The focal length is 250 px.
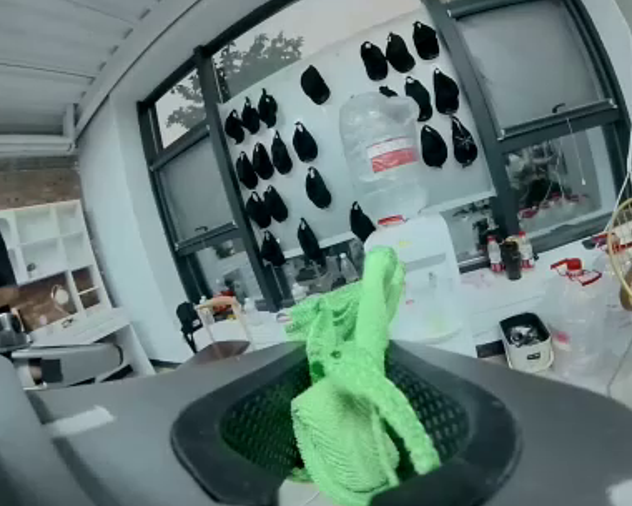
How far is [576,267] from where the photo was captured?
0.66 m

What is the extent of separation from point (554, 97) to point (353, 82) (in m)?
1.18

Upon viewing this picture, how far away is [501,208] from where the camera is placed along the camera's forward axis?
1108 millimetres

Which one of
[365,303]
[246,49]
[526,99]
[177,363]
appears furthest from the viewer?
[177,363]

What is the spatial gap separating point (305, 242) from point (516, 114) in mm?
1481

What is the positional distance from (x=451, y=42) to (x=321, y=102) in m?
0.85

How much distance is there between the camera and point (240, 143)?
170.9 cm

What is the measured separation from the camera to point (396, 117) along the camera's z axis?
0.74 m

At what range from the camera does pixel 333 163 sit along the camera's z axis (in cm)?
149.7

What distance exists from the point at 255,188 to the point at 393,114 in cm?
125.1

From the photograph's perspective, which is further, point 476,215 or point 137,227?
point 137,227

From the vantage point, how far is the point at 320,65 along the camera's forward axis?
1344 millimetres

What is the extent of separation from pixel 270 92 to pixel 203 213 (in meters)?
1.08

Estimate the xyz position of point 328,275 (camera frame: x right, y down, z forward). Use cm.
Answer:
(8.5, 15.7, 173.8)

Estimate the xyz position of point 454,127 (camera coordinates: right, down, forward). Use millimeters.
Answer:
(755, -681, 1130)

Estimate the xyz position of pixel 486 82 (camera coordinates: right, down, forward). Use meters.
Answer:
(0.899, -0.899, 0.960)

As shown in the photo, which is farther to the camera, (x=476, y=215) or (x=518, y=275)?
(x=476, y=215)

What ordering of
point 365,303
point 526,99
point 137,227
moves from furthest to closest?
point 137,227 → point 526,99 → point 365,303

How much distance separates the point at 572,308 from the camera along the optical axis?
25.76 inches

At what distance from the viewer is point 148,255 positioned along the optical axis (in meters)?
2.03

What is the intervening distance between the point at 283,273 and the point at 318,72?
141.5 centimetres

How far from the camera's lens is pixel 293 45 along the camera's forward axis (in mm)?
1383

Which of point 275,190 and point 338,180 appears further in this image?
point 275,190
